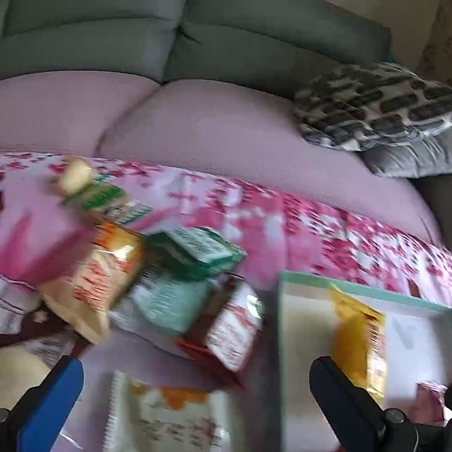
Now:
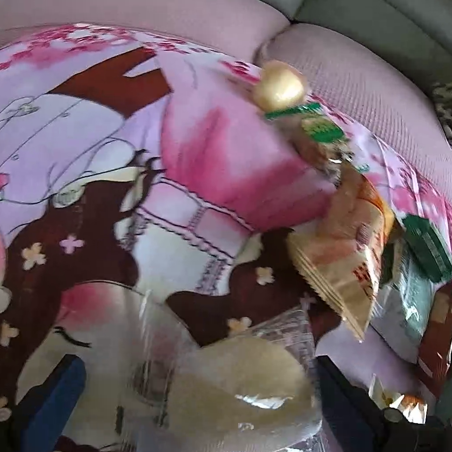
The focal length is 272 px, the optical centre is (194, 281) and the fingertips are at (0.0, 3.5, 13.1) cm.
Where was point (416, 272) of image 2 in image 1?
[173, 278]
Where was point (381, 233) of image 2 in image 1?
[100, 262]
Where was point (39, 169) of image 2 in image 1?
out of view
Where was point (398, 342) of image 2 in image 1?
[161, 341]
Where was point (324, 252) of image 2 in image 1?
[53, 290]
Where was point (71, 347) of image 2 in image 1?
out of view
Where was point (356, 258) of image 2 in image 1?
[69, 287]
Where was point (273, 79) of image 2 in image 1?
[67, 172]
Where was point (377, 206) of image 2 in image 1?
[101, 243]
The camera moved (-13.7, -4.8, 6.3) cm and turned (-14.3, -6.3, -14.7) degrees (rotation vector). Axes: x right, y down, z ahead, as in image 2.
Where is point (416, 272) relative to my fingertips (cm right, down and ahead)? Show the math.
In image 1: (173, 278)
Lens distortion: too large to triangulate
Depth by eye ≈ 14.0 cm
Right of the camera ≈ 15.2 cm
Down from the camera ≈ -0.6 cm
Offset = (right, down, depth) - fingertips = (15.2, -0.6, 14.0) - (0.0, 3.5, 13.1) = (15.2, -4.1, 0.9) cm
Between the fingers? no
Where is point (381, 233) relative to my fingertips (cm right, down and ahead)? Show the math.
In image 1: (100, 262)
Lens distortion: too large to triangulate
Depth by eye ≈ 11.9 cm
Right of the camera ≈ 10.0 cm
Down from the camera ≈ -2.6 cm
Offset = (right, down, depth) - fingertips = (10.0, -2.6, 11.9) - (0.0, 3.5, 13.1) = (10.0, -6.1, -1.2) cm
Between the fingers? no
